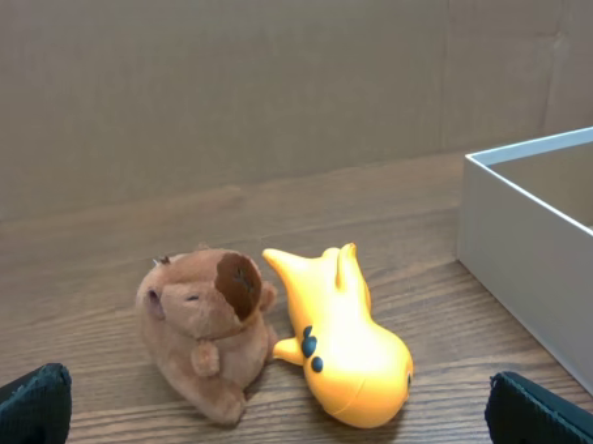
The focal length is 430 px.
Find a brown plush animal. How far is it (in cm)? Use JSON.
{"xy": [205, 295], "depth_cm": 24.6}
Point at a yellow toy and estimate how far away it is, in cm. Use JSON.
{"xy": [350, 353], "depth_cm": 23.8}
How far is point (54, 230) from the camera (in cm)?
58.3
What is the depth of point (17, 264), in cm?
51.4
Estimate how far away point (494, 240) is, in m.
0.321
